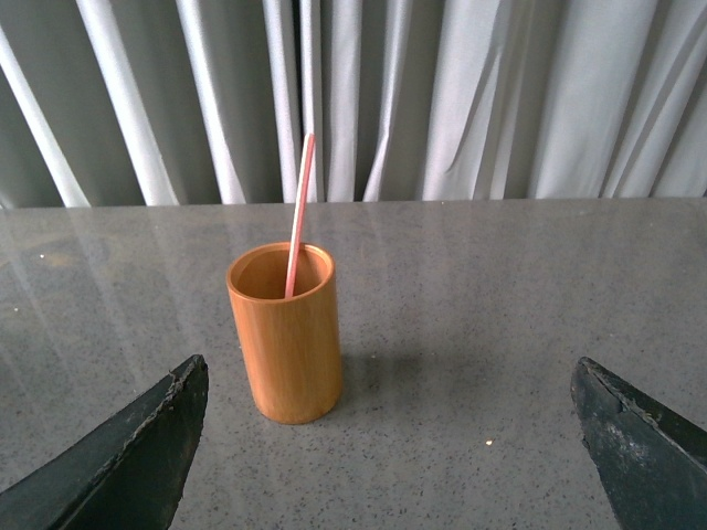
What's the range from the camera to the spot at pixel (160,184)?
(A) 47.0 cm
(B) 31.5 cm
(C) 104.4 cm
(D) 70.1 cm
Answer:
D
What's the range from the camera to the spot at pixel (521,317)?
(A) 67.7 cm
(B) 33.0 cm
(C) 47.2 cm
Answer:
C
What's the range from the camera to the spot at pixel (561,44)?
(A) 59.3 cm
(B) 94.4 cm
Answer:
A
What's the range from the camera to the spot at pixel (326,128)?
(A) 139.3 cm
(B) 65.1 cm
(C) 297.9 cm
Answer:
B
What's the range from the camera to the spot at pixel (423,22)?
(A) 176.5 cm
(B) 58.2 cm
(C) 101.3 cm
(D) 33.4 cm
Answer:
B
